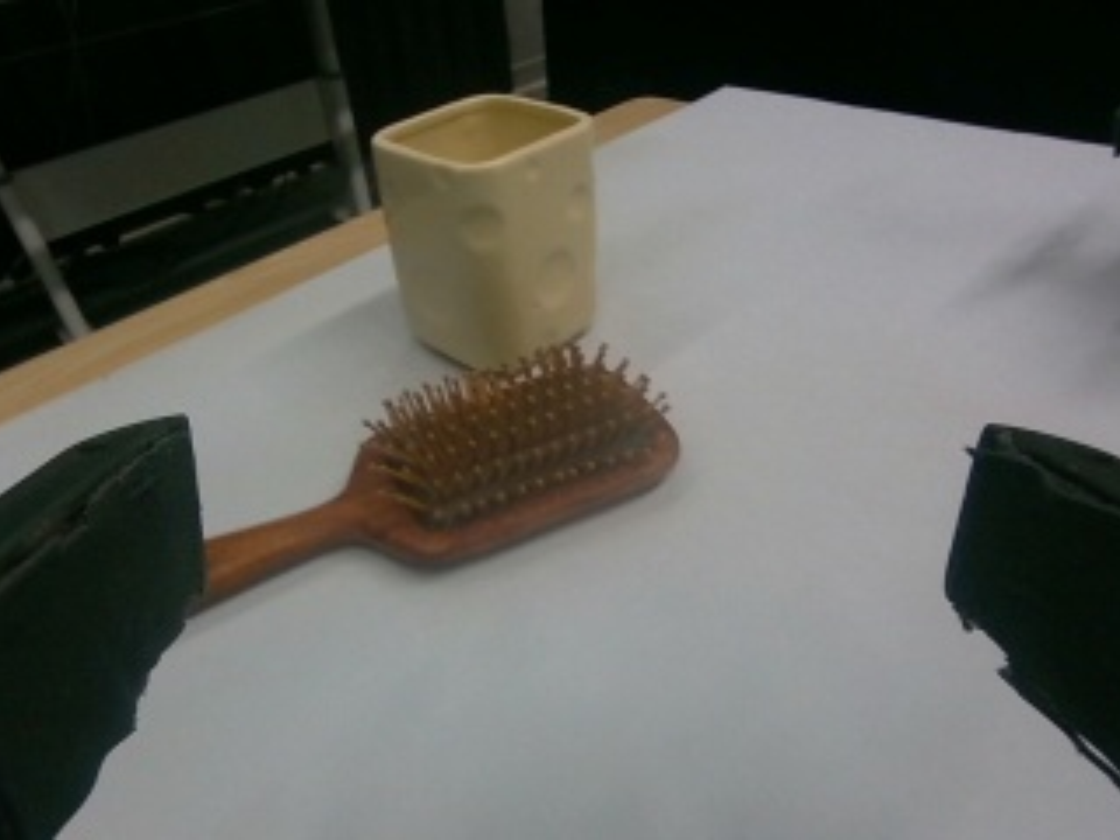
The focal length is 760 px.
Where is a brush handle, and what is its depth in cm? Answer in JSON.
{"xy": [250, 554], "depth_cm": 28.4}
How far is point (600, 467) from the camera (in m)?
0.30
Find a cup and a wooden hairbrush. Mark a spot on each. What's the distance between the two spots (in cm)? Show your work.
Cup: at (526, 152), depth ≈ 32.0 cm
Wooden hairbrush: at (523, 446), depth ≈ 29.9 cm
Gap in the image plane ≈ 12.3 cm
Depth gap = 32.0 - 29.9 = 2.1 cm
Distance = √(gap in the image plane² + depth gap²) = √(12.3² + 2.1²) = 12.5 cm
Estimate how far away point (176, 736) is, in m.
0.25
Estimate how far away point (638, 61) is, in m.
1.13
